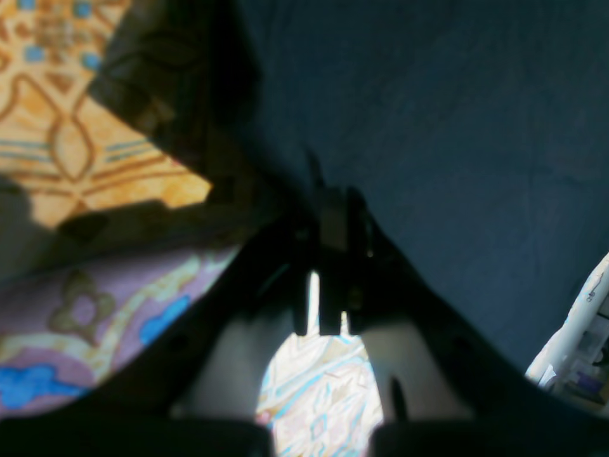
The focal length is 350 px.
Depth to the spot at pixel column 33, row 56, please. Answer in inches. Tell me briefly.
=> Looks like 2.7 inches.
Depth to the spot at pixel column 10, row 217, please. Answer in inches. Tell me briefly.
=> Looks like 3.0 inches.
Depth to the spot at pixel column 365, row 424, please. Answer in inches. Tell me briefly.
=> Looks like 8.9 inches.
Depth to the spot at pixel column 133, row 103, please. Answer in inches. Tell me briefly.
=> Looks like 3.2 inches.
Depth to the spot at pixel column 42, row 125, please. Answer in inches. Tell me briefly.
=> Looks like 2.9 inches.
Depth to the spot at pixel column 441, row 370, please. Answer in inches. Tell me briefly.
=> Looks like 2.3 inches.
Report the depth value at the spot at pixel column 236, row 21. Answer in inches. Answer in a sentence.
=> It's 3.3 inches away.
